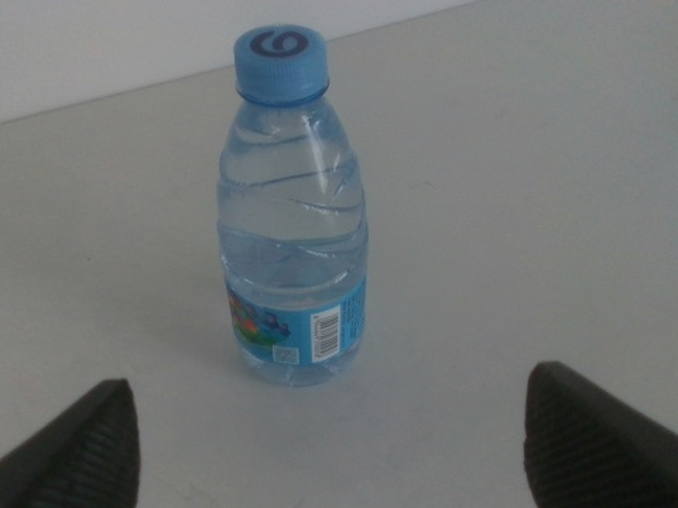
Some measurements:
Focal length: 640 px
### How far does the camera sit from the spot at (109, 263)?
about 37.1 cm

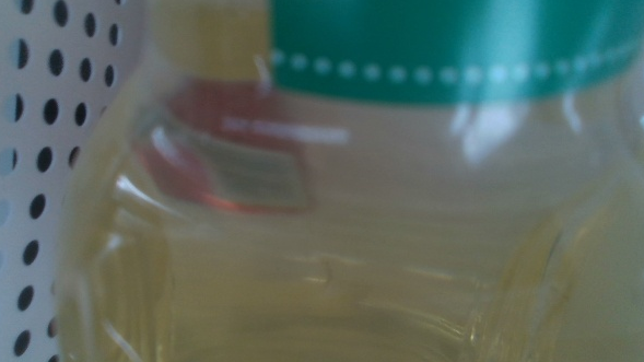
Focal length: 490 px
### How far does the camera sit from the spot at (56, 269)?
about 21.2 cm

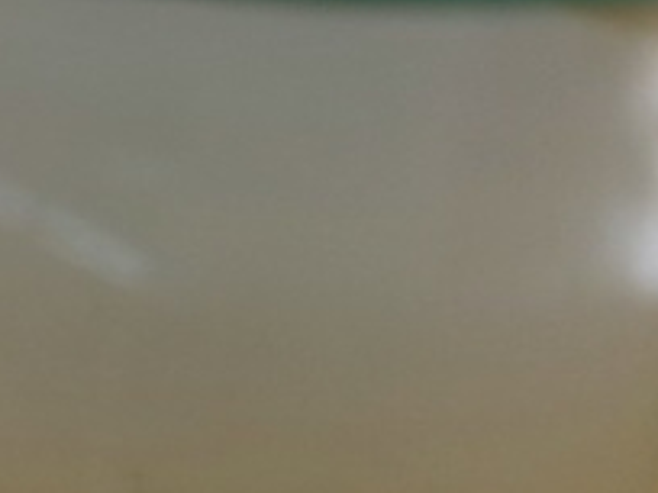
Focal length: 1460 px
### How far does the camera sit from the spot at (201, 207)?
about 26.8 cm

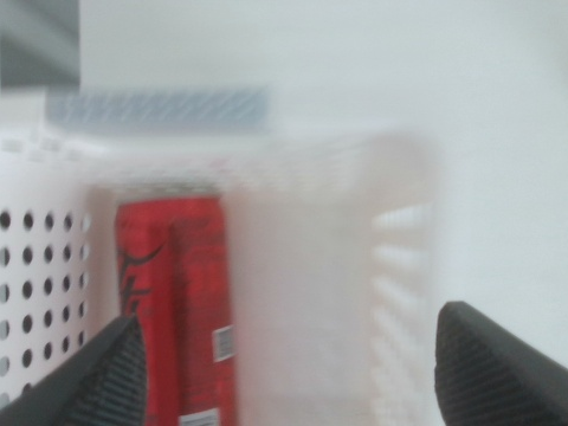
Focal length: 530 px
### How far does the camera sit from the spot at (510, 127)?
about 29.6 cm

